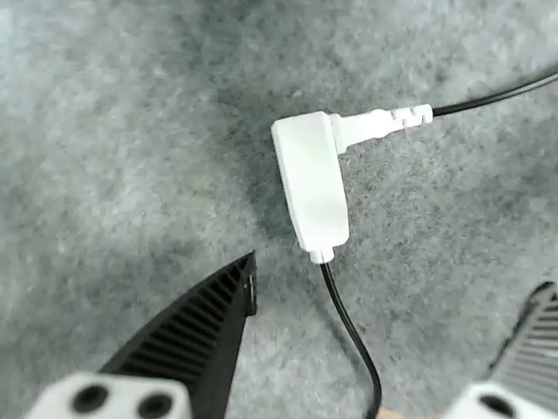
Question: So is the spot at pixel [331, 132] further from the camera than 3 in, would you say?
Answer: yes

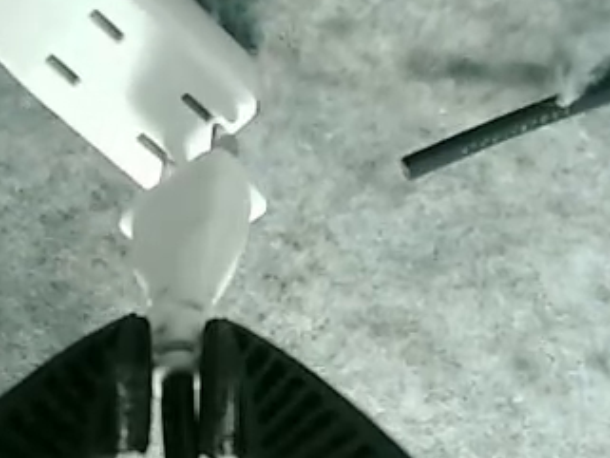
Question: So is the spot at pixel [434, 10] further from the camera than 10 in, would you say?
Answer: no

